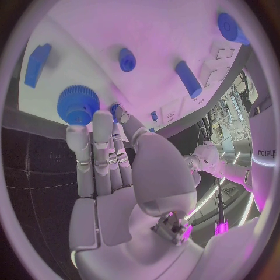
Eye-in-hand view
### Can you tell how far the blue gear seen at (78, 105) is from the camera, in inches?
3.1 inches.

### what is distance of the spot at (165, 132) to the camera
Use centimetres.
45.3 centimetres.

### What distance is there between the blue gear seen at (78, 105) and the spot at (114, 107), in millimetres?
61 millimetres.

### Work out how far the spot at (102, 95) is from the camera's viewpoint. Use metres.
0.102 metres.

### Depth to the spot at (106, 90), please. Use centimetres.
9.7 centimetres.

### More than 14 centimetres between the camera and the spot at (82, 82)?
No.

